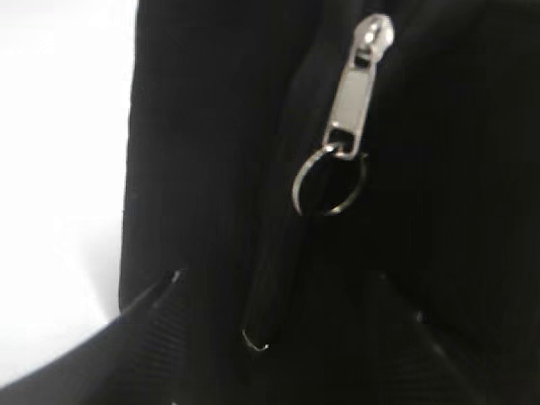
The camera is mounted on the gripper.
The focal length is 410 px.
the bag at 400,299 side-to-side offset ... Right by 28 mm
